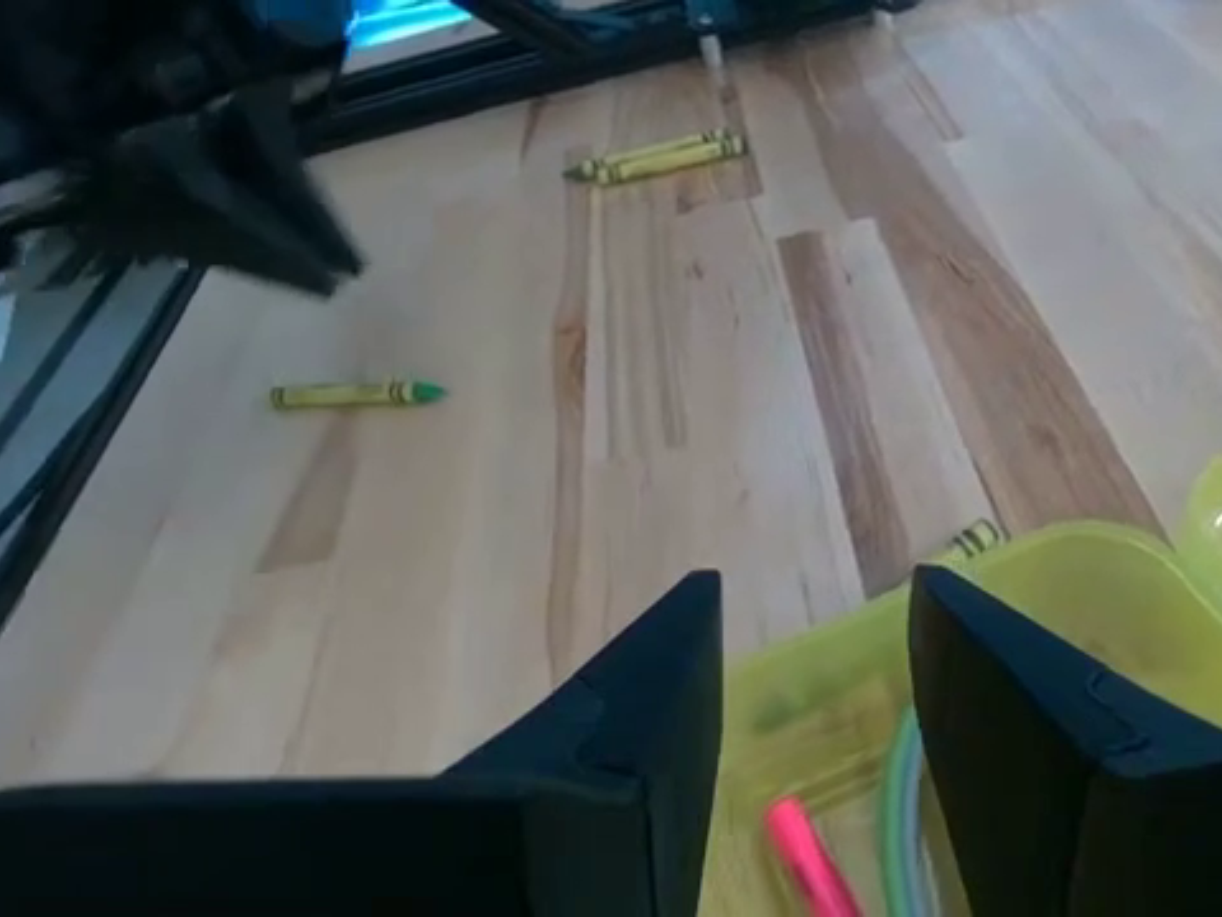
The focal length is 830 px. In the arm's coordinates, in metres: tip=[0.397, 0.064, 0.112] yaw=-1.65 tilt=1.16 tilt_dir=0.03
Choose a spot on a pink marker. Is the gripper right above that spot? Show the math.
Pink marker: at (810, 864)
Spot straight below the gripper: (899, 880)
Offset right in the image ≈ -0.019 m
Offset up in the image ≈ 0.003 m
Image right, in the arm's axes = (cos(yaw), sin(yaw)) = (cos(-1.65), sin(-1.65)) = (-0.079, -0.997)
Image up, in the arm's axes = (-sin(yaw), cos(yaw)) = (0.997, -0.079)
Move = offset right × image right + offset up × image up = -0.019 × (-0.079, -0.997) + 0.003 × (0.997, -0.079) = (0.004, 0.019) m
Goal = tip + move = (0.397, 0.064) + (0.004, 0.019) = (0.401, 0.083) m
Distance to move = √(0.004² + 0.019²) = 0.019 m
Lined up (within 0.02 m)? 0.019 < 0.02, so yes
